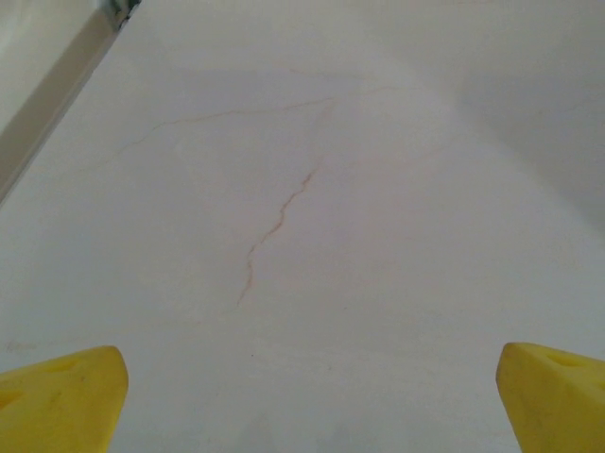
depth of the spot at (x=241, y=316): 19.4 cm
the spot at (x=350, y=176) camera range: 23.2 cm
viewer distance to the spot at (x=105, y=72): 32.1 cm
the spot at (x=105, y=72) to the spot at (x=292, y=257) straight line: 25.3 cm
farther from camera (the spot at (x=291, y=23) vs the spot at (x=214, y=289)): the spot at (x=291, y=23)
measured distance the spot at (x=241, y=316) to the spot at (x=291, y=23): 26.5 cm
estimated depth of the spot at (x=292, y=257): 20.8 cm
